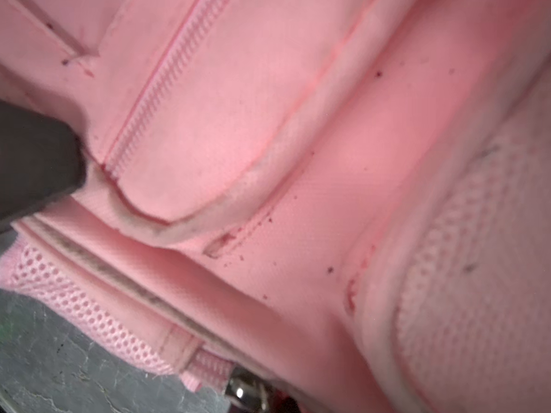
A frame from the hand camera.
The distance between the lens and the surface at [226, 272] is 8.0 centimeters.
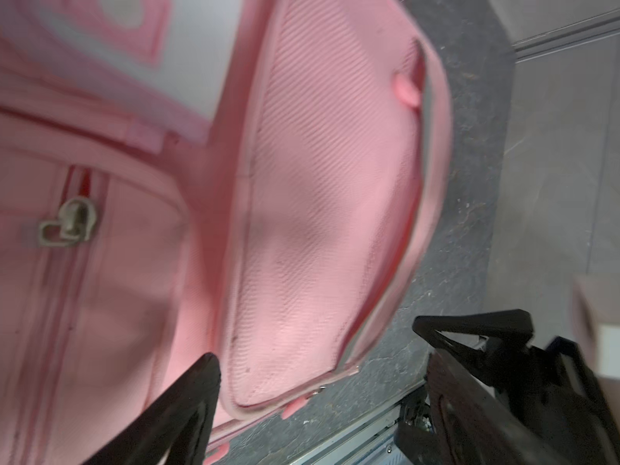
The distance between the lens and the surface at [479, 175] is 55.7 centimeters.
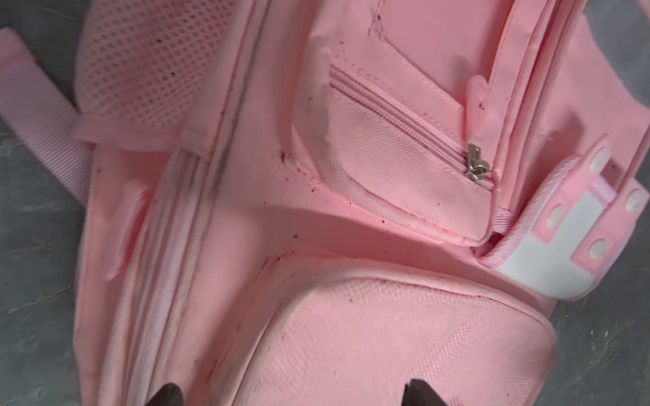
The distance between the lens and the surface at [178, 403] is 8.3 centimeters.
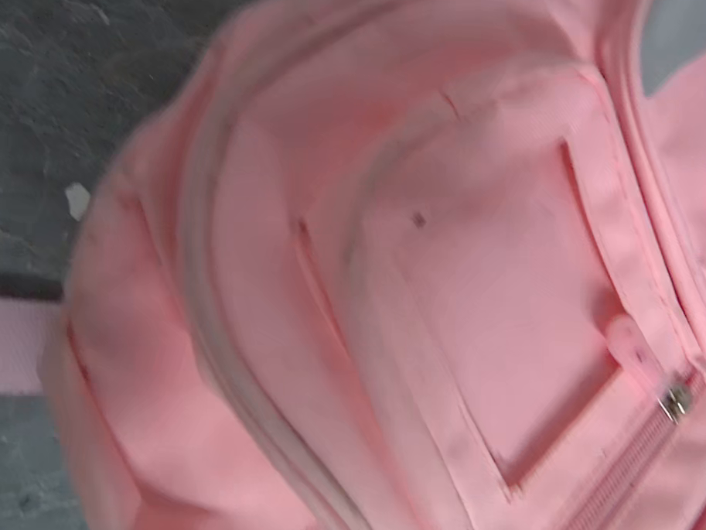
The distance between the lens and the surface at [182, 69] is 20.4 centimeters.
